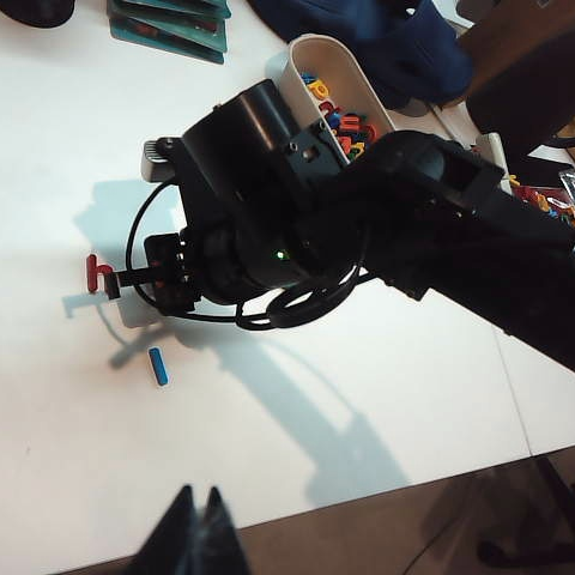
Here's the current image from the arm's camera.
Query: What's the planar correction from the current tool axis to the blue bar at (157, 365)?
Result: Shift 7.2 cm to the left and 19.5 cm down.
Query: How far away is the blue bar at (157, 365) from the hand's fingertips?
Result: That's about 36.4 cm.
